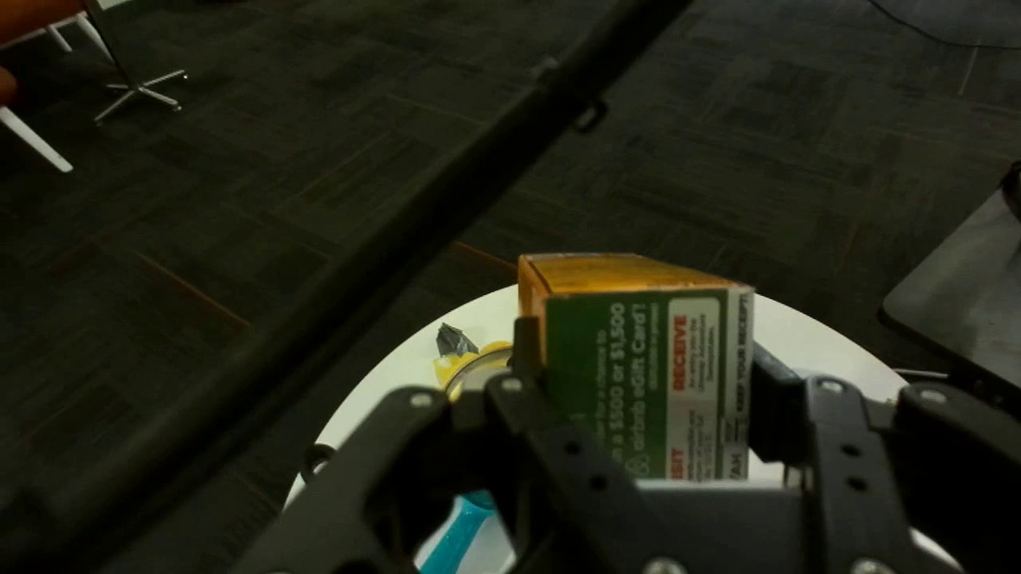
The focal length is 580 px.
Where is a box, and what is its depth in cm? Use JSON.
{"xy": [629, 339], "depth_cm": 13.5}
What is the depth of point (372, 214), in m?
2.047
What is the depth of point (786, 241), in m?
1.769
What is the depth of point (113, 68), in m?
3.200
